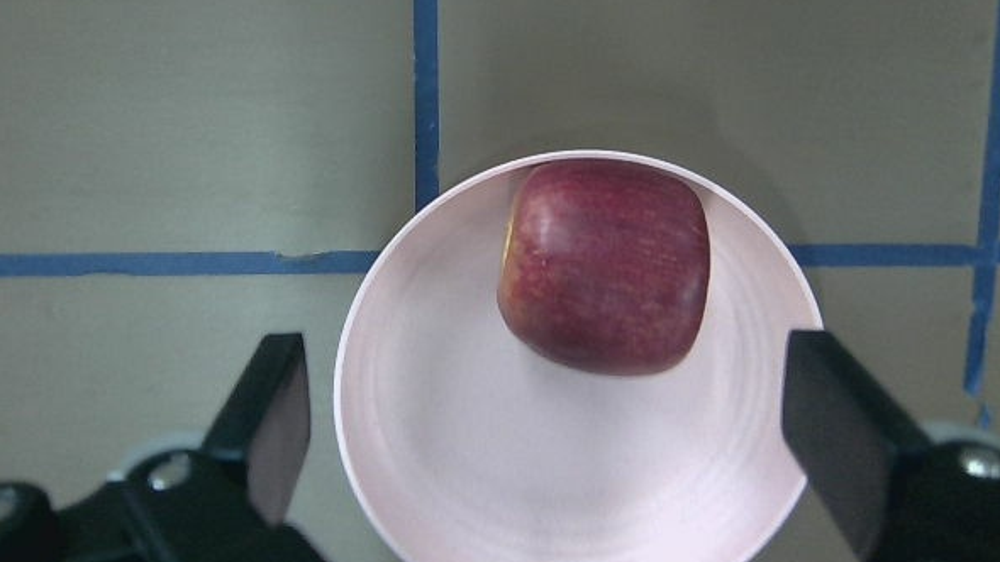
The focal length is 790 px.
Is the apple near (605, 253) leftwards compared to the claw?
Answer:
No.
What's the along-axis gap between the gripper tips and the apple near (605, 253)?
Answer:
98 millimeters forward.
